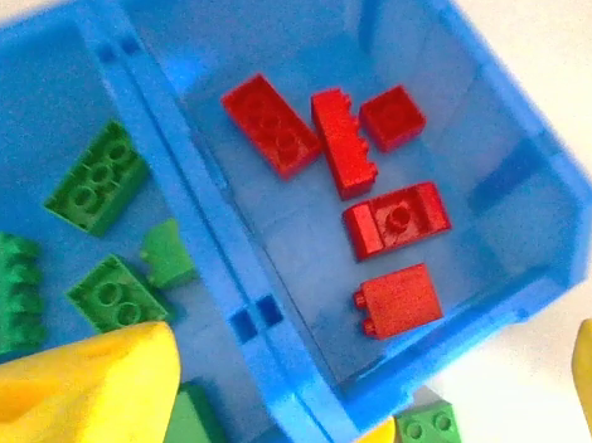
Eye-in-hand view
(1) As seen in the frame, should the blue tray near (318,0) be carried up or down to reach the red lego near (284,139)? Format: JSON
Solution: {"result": "down"}
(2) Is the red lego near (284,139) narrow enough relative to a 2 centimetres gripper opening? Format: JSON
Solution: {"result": false}
